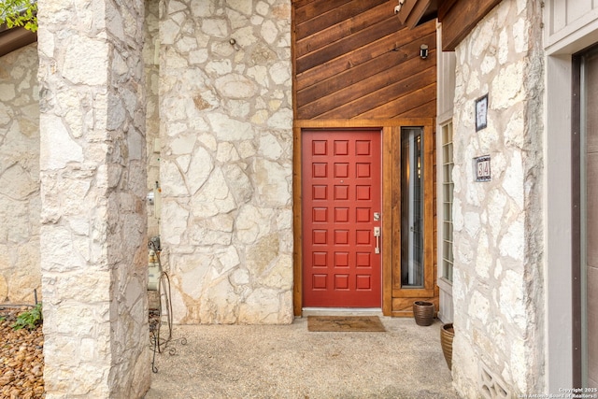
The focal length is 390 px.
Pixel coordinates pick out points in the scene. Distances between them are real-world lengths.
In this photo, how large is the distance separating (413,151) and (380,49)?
1.17m

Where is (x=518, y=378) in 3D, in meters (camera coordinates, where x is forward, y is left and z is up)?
(1.89, -1.07, -0.87)

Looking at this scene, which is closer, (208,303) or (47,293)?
(47,293)

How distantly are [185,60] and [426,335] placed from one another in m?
3.71

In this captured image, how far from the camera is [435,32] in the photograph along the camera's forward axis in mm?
4254

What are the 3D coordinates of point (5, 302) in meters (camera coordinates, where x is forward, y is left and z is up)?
(4.28, 3.24, -1.13)

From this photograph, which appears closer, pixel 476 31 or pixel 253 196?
pixel 476 31

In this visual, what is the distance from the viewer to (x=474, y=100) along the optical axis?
2414mm

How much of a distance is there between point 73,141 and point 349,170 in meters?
2.88

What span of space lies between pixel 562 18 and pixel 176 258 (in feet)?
12.2

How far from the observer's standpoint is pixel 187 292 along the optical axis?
13.5ft

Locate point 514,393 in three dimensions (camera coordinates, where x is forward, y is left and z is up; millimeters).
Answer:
(1923, -1067, -963)

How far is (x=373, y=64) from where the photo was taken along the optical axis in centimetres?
422

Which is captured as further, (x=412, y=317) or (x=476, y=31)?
(x=412, y=317)

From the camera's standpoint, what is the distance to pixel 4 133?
425 cm

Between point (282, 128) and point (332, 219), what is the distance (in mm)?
1141

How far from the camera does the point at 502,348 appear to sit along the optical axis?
205cm

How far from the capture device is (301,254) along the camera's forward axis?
430 centimetres

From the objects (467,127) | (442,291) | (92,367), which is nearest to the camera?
(92,367)

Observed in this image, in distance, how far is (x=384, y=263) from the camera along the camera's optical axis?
168 inches

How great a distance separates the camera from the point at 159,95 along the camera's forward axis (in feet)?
13.5

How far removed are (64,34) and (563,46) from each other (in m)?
2.47

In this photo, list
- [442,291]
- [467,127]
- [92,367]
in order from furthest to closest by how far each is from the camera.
1. [442,291]
2. [467,127]
3. [92,367]
